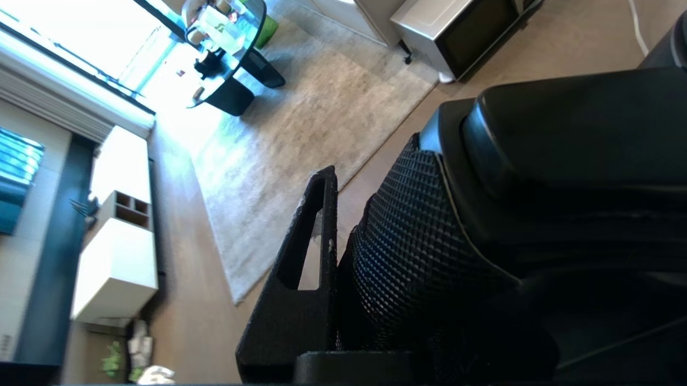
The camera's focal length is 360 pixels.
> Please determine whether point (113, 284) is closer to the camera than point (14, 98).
Yes.
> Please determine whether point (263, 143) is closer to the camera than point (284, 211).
No.
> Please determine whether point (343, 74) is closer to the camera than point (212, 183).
Yes.
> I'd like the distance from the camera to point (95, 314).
Approx. 219 centimetres.
